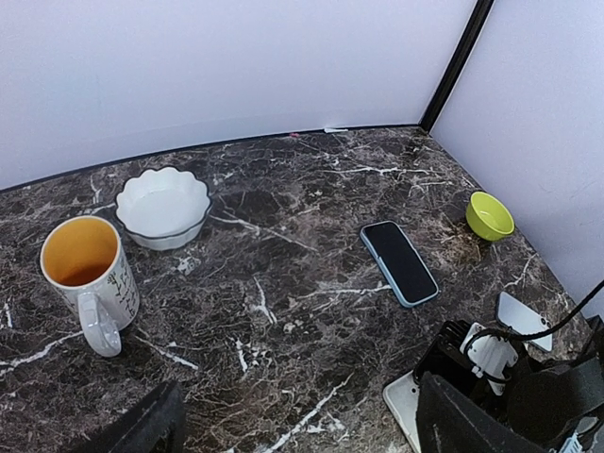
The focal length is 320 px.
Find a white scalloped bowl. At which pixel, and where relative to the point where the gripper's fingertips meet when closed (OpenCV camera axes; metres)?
(162,207), offset (-0.199, -0.085, 0.365)

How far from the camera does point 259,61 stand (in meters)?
0.53

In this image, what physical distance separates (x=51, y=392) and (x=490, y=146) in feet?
3.33

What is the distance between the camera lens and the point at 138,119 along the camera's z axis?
1.638 feet

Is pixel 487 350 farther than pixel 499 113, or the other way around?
pixel 499 113

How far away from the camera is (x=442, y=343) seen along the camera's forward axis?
289mm

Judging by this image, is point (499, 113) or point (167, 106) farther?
point (499, 113)

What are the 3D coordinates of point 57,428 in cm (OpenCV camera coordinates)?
(-26.0, 22.0, 24.0)

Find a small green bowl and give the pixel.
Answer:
(490, 215)

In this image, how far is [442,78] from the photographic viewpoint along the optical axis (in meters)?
0.79

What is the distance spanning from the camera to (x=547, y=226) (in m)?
0.63

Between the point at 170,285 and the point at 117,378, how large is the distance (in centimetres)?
13.9

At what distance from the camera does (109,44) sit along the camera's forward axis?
0.38m

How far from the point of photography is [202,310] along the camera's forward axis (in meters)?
0.38

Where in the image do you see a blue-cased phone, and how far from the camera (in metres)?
[398,263], 0.481 metres

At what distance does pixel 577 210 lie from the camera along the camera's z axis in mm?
553

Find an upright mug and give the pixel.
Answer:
(88, 274)

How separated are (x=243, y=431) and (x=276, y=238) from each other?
0.901 feet

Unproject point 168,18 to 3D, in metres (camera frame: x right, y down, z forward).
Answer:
(-0.191, -0.317, 0.395)

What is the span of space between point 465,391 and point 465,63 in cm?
82.4

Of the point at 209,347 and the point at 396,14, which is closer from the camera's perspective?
the point at 209,347
